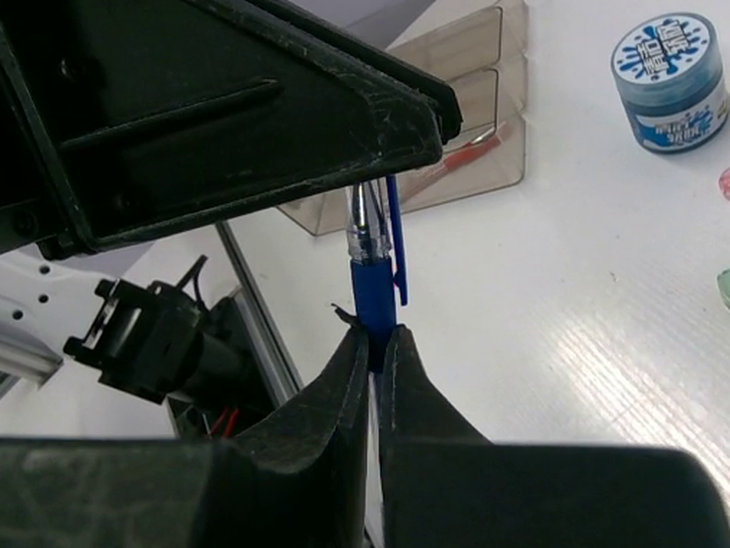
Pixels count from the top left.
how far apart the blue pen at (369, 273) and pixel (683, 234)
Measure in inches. Roughly 11.9 inches in a straight line.
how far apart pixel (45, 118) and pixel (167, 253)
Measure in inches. Roughly 25.1 inches in a straight line.
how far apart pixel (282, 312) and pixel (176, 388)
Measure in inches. Roughly 5.0 inches in a straight line.
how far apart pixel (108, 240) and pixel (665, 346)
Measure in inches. Roughly 12.4 inches in a straight line.
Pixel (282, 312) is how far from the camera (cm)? 55.3 centimetres.
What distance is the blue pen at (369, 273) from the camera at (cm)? Maybe 13.5 centimetres.
